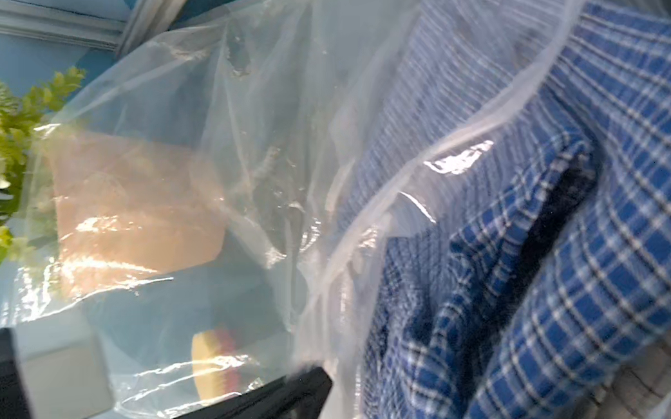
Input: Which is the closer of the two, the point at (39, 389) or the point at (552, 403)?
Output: The point at (552, 403), it seems.
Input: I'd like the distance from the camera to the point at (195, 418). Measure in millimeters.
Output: Looks like 208 mm.
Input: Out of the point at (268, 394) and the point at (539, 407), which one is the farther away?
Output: The point at (268, 394) is the farther one.
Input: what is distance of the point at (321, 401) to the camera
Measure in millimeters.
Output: About 221 mm from the camera.
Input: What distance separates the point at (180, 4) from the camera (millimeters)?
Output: I'd say 575 mm.
